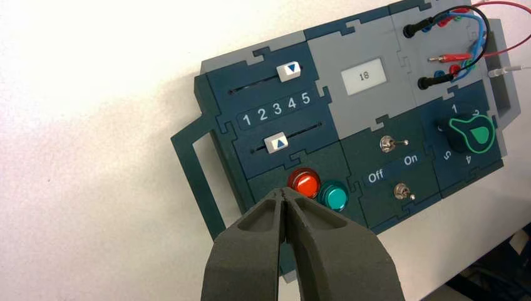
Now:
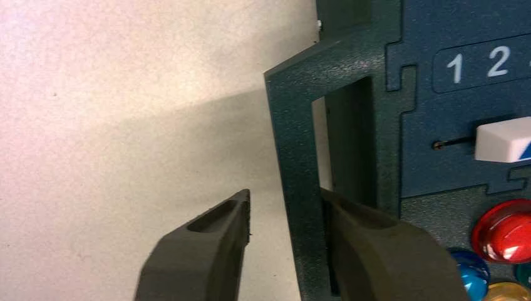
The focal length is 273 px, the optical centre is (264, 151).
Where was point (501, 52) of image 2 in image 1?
[261, 111]
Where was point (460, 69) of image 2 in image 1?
[248, 119]
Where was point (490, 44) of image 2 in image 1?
[256, 108]
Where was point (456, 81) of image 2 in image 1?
[249, 124]
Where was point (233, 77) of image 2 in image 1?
[162, 148]
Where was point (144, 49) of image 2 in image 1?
[106, 143]
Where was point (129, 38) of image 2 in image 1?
[97, 138]
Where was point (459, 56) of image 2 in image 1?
[246, 115]
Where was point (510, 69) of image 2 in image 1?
[268, 116]
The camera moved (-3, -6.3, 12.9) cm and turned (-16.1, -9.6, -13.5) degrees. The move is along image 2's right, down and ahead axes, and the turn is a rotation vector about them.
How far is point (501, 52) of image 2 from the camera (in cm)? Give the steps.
Match in image 1: (261, 111)
Lens distortion: small
Corrected for the turn = (261, 111) rotated by (16.1, 9.6, 13.5) degrees = (329, 32)
Parallax in x = 329 - 501 = -172 px
Pixels from centre = 329 - 264 = 65 px
Depth = (focal length * move right - pixels from centre * move ahead) / parallax = (273 * (-3) - 65 * 12.9) / (-172) = (-819 - 838.5) / (-172) = -1657.5 / (-172) = 9.6 cm
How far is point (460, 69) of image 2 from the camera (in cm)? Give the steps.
Match in image 1: (248, 119)
Lens distortion: small
Corrected for the turn = (248, 119) rotated by (16.1, 9.6, 13.5) degrees = (313, 39)
Parallax in x = 313 - 460 = -147 px
Pixels from centre = 313 - 264 = 49 px
Depth = (focal length * move right - pixels from centre * move ahead) / parallax = (273 * (-3) - 49 * 12.9) / (-147) = (-819 - 632.1) / (-147) = -1451.1 / (-147) = 9.9 cm
